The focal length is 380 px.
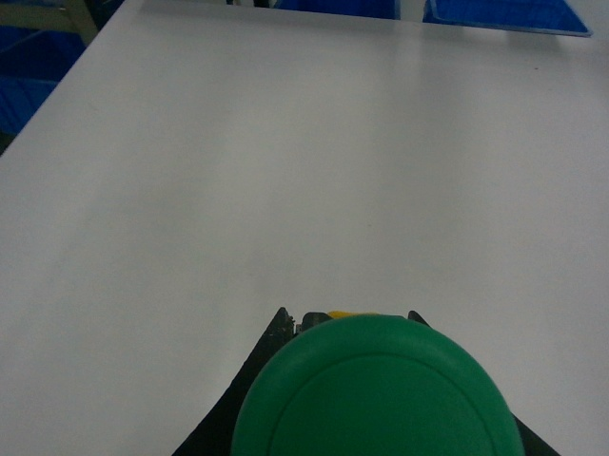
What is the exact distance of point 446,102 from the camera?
37.4 centimetres

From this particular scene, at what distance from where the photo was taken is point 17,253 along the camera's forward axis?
0.268 metres

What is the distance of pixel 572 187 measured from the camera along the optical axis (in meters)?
0.321

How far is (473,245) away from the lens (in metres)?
0.283

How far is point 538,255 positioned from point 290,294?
186 mm

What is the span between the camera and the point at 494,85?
39.3cm

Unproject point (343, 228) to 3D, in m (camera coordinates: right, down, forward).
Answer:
(0.024, -0.006, 0.287)

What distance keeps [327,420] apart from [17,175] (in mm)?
356

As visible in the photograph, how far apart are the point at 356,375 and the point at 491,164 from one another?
12.54 inches

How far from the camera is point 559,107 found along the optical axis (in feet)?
1.240

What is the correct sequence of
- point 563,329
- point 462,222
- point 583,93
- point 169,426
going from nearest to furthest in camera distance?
point 169,426
point 563,329
point 462,222
point 583,93

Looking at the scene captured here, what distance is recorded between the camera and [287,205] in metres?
0.296

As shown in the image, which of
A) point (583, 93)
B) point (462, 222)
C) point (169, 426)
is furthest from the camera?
point (583, 93)

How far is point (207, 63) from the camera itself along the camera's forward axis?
0.393 meters

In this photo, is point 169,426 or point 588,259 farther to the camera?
point 588,259

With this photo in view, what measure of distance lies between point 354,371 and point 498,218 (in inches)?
10.87

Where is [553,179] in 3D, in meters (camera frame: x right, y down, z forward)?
(0.207, -0.049, 0.325)

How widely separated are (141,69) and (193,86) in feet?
0.210

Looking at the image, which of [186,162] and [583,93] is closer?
[186,162]

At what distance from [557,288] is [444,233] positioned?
85mm

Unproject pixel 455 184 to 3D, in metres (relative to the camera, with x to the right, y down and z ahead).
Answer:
(0.119, -0.043, 0.315)

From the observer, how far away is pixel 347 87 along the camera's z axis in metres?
0.377
